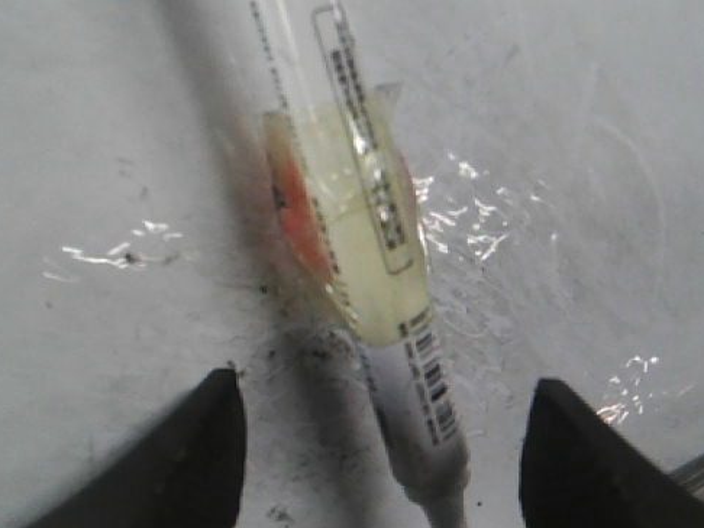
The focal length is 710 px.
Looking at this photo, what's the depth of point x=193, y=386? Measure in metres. 0.128 m
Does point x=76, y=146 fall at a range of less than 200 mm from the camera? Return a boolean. true
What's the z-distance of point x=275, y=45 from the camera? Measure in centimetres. 10.6 cm
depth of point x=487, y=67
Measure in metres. 0.168 m
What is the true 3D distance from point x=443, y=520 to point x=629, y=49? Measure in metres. 0.143 m
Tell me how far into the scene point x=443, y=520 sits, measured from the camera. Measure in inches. 5.2 in
